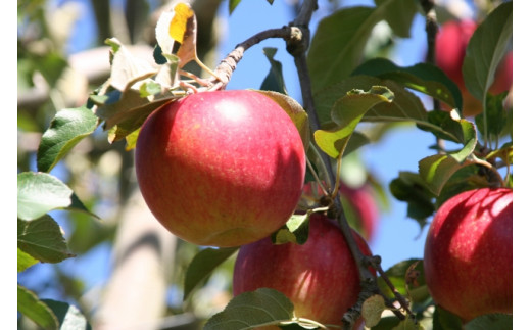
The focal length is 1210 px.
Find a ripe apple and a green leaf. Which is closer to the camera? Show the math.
Ripe apple: pixel (221, 168), depth ≈ 54.7 cm
Green leaf: pixel (379, 111), depth ≈ 68.8 cm
Compare the depths: 54.7 < 68.8
Closer: ripe apple
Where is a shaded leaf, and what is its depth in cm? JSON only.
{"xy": [415, 79], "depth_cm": 69.3}
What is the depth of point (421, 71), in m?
0.710
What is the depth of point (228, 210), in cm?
54.9
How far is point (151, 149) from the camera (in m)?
0.558
